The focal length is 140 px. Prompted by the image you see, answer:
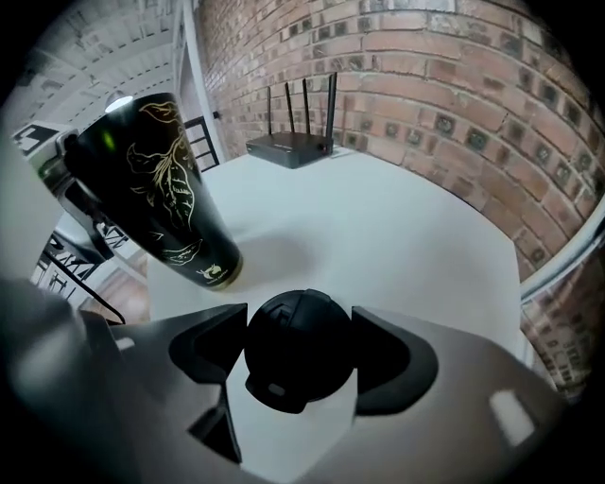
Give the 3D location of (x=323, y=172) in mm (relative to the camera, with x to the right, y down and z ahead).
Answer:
(51, -148, 305)

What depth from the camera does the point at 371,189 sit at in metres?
0.254

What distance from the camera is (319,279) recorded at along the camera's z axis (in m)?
0.147

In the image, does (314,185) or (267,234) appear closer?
(267,234)

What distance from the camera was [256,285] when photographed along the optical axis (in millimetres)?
144

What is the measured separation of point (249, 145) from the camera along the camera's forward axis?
1.303 ft

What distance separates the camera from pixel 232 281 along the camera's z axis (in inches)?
5.82

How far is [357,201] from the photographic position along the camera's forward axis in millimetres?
230

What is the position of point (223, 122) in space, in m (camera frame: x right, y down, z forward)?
(-0.769, -1.138, 1.076)

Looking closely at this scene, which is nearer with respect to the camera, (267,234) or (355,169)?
(267,234)

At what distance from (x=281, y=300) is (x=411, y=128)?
1.466 feet

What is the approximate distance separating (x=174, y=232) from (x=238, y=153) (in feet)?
4.774

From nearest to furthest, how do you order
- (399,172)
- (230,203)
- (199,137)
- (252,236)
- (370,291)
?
(370,291)
(252,236)
(230,203)
(399,172)
(199,137)

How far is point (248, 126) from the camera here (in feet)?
2.648

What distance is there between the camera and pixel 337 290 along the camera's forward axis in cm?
13.8

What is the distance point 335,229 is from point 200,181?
0.533ft

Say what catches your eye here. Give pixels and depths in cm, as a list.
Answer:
- round black lid [298,350]: 8.7 cm

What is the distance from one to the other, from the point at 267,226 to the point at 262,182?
0.457 feet
